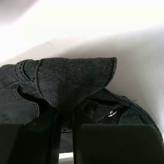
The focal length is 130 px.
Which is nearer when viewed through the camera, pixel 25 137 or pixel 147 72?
pixel 25 137

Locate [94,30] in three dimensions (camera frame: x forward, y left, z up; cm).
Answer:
(22.1, -2.1, 8.3)

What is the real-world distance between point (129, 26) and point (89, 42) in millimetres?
66

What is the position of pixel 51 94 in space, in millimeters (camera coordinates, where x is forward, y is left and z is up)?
(111, 26, -11)

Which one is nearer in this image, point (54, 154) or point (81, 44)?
point (54, 154)

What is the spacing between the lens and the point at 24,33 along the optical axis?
9.85 inches

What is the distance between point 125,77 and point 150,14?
0.335 ft

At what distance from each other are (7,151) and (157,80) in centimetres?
25.3

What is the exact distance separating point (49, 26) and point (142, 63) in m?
0.172

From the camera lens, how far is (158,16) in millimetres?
195

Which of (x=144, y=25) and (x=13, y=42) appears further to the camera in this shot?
(x=13, y=42)

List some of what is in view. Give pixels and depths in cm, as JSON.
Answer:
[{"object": "waistband", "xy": [66, 78], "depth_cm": 11.0}]

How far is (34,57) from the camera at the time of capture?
0.887 feet

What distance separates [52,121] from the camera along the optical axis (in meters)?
0.080

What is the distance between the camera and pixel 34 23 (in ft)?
0.779

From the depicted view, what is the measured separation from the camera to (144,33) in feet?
0.683

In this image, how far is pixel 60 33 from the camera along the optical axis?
23.6cm

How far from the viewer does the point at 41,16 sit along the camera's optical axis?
22.8 centimetres
